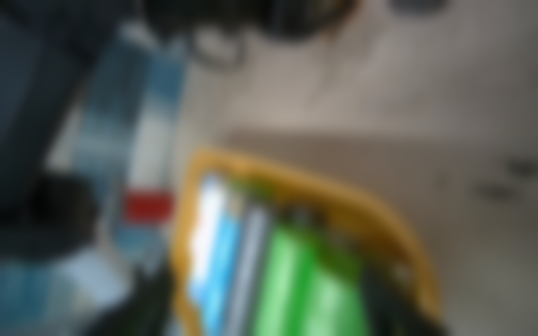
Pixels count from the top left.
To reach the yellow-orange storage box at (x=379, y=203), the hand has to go right.
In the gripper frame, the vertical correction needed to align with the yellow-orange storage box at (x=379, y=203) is 17 mm up.
